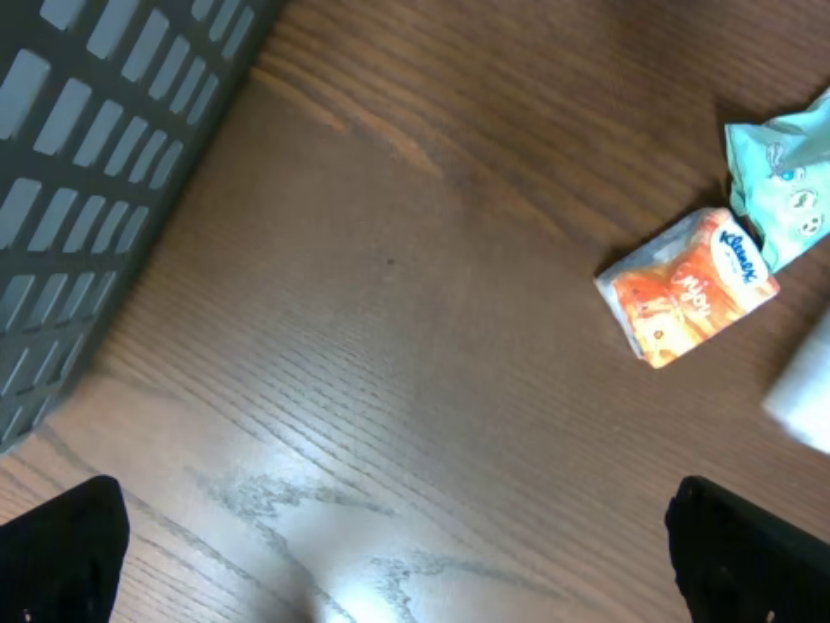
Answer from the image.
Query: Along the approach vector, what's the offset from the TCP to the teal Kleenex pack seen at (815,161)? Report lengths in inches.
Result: 7.8 in from the fingertips.
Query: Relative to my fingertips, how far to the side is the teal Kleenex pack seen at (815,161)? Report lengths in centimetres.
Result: For the teal Kleenex pack seen at (815,161): 20.2 cm to the right.
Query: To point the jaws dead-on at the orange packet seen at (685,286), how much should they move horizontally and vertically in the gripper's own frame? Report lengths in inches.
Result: To center the orange packet seen at (685,286) on the tool axis, the gripper moves 5.6 in to the right and 1.4 in down.
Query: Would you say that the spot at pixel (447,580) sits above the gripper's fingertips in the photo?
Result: No.
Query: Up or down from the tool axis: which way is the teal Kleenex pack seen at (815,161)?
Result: To aim directly at the teal Kleenex pack seen at (815,161), the end effector must shift, in its own frame, up.
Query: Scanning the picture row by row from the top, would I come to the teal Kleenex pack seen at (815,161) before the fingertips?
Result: Yes.
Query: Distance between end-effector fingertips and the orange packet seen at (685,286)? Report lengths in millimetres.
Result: About 233 mm.
